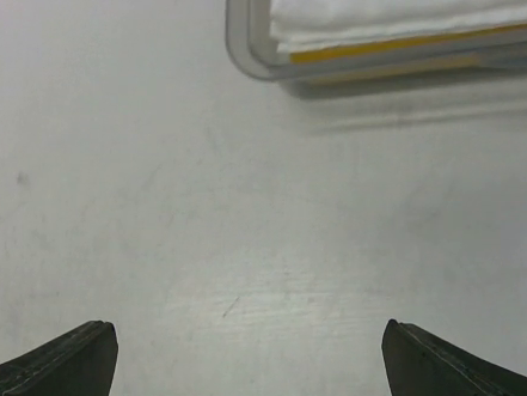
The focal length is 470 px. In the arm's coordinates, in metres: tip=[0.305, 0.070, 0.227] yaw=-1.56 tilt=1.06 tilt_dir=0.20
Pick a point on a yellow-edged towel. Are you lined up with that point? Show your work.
Yellow-edged towel: at (386, 12)
Spot straight below the gripper: (336, 337)
Error right in the picture ~ 0.049 m
Error up in the picture ~ 0.225 m
Picture right, in the arm's axes = (cos(yaw), sin(yaw)) = (cos(-1.56), sin(-1.56)) = (0.011, -1.000)
Picture up, in the arm's axes = (-sin(yaw), cos(yaw)) = (1.000, 0.011)
Move = error right * picture right + error up * picture up = 0.049 * (0.011, -1.000) + 0.225 * (1.000, 0.011) = (0.226, -0.047) m
Target = tip + move = (0.305, 0.070) + (0.226, -0.047) = (0.531, 0.023) m
Distance to move = sqrt(0.226**2 + (-0.047)**2) = 0.231 m
Lined up (within 0.02 m)? 0.231 >= 0.02, so no
